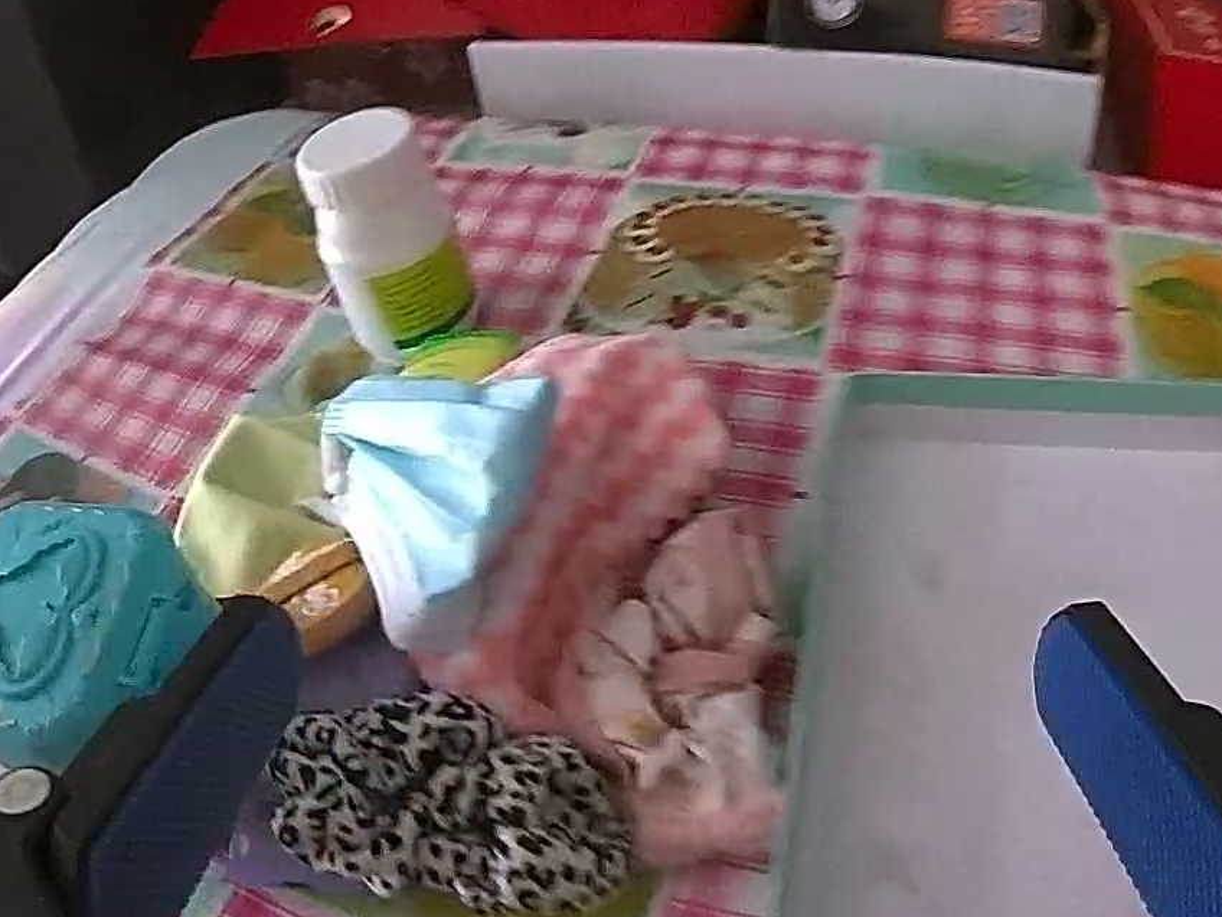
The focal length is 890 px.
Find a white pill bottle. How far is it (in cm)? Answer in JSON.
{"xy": [378, 227], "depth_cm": 32.8}
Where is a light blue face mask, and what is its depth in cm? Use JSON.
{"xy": [437, 464], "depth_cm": 22.4}
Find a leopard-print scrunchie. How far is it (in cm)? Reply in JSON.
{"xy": [448, 805], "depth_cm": 19.9}
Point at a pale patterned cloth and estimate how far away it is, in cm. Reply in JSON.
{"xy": [695, 652], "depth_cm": 22.8}
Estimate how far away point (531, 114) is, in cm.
58.7
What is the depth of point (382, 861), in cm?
18.4
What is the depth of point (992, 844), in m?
0.20
